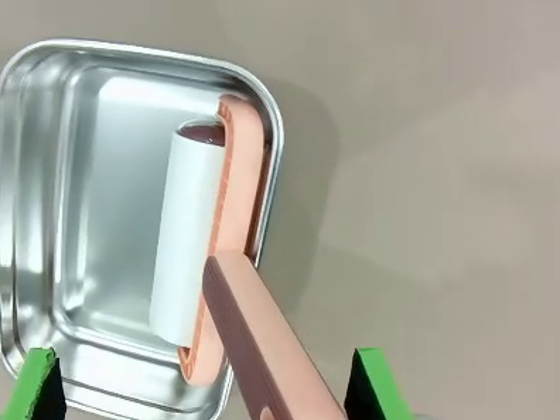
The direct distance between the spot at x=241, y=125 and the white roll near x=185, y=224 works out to 0.053 m.
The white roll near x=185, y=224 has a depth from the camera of 0.220 m.
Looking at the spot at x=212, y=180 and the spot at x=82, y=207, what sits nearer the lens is the spot at x=212, y=180.
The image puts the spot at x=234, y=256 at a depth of 0.201 m.
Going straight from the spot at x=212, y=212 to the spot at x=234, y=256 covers 0.025 m.
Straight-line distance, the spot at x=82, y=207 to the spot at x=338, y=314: 0.154 m.
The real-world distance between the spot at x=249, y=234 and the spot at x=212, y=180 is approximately 0.027 m.
